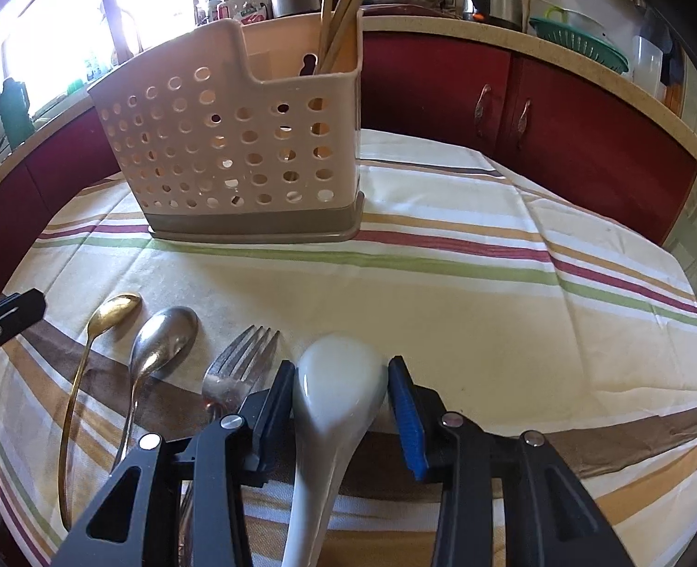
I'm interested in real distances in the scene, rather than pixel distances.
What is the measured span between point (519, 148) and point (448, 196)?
1.133 feet

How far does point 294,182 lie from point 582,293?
211 mm

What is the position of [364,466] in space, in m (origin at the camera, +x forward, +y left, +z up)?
(0.099, -0.007, -0.075)

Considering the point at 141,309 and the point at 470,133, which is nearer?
the point at 141,309

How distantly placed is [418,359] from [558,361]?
3.32 inches

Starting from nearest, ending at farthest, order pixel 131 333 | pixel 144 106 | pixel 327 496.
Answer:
pixel 327 496 → pixel 144 106 → pixel 131 333

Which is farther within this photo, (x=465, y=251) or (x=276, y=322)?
(x=465, y=251)

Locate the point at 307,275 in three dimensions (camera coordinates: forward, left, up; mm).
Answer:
(166, 24, 5)

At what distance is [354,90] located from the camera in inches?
4.69

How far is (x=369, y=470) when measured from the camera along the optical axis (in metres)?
0.10

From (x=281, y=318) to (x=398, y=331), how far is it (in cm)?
6.2

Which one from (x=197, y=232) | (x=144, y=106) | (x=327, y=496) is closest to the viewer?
(x=327, y=496)

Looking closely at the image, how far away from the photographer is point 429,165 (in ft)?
0.89

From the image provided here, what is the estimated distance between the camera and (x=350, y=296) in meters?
0.16

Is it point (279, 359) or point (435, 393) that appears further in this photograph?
point (279, 359)

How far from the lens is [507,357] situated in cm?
12.7

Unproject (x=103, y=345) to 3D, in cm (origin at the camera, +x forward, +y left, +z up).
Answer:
(13.3, 16.4, -3.9)

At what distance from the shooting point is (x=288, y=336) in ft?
0.46

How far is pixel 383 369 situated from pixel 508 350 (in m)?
0.07

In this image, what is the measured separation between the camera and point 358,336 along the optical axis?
139mm

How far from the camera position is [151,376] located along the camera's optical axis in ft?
0.40

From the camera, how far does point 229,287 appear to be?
162 mm

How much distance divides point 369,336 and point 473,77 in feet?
1.68
